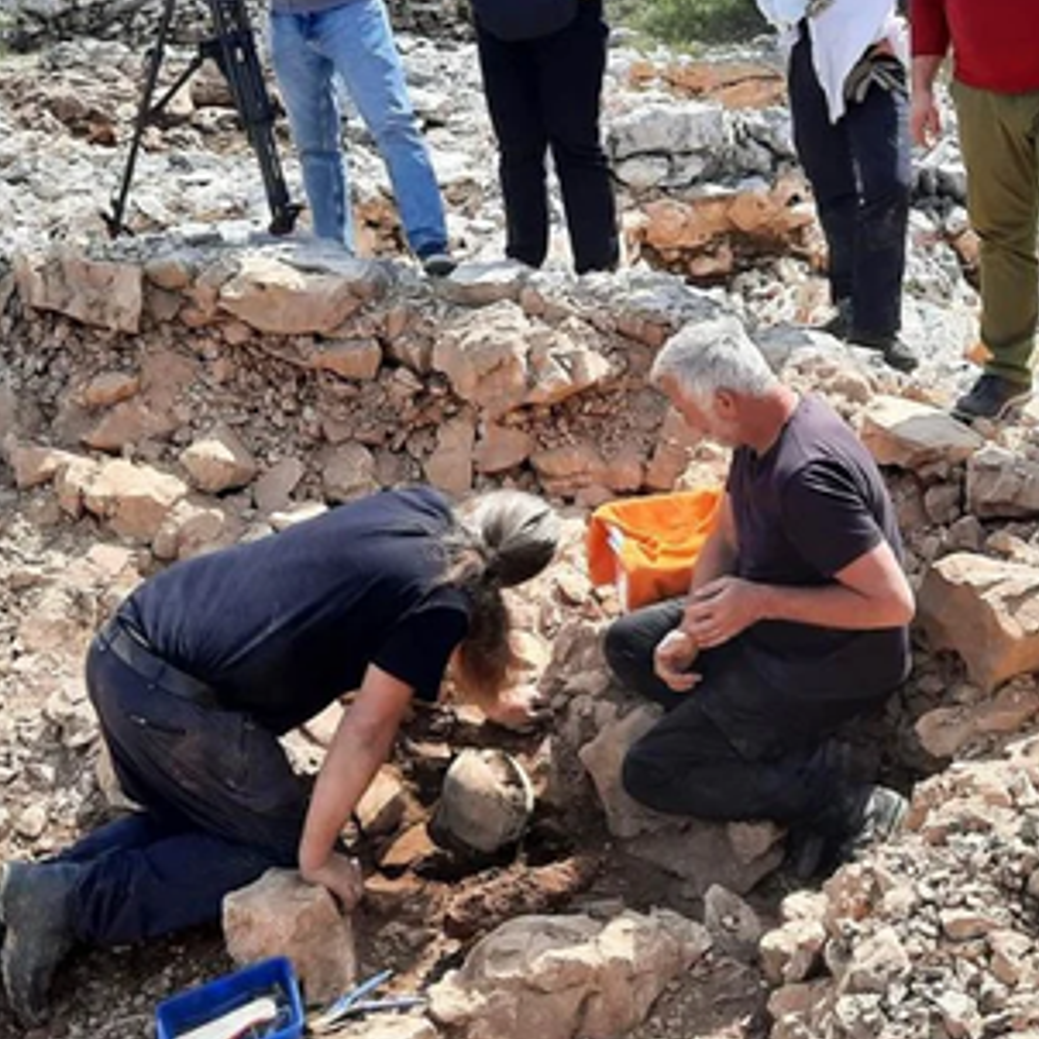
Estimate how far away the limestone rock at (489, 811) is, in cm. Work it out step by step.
Edges: (483, 749), (483, 859)
Physical span ≈ 24.9 cm
Apparent span = 859 - 749 = 110 px
Focal length ≈ 1510 px
Distance from the camera = focal length * physical span / apparent span = 1510 * 24.9 / 110 = 341.8 cm
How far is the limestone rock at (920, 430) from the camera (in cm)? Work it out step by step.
Edges: (857, 421), (981, 445)
Physical span ≈ 32.5 cm
Apparent span = sqrt((981 - 857)^2 + (445 - 421)^2) = 126 px
Distance from the camera = focal length * physical span / apparent span = 1510 * 32.5 / 126 = 389.5 cm
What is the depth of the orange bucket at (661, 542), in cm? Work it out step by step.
Edges: (586, 531), (713, 531)
Physical span ≈ 31.2 cm
Apparent span = 713 - 586 = 127 px
Distance from the camera = focal length * physical span / apparent span = 1510 * 31.2 / 127 = 371.0 cm
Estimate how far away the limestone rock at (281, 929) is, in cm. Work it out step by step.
Edges: (222, 936), (355, 936)
Physical span ≈ 26.7 cm
Apparent span = 355 - 222 = 133 px
Distance from the camera = focal length * physical span / apparent span = 1510 * 26.7 / 133 = 303.1 cm
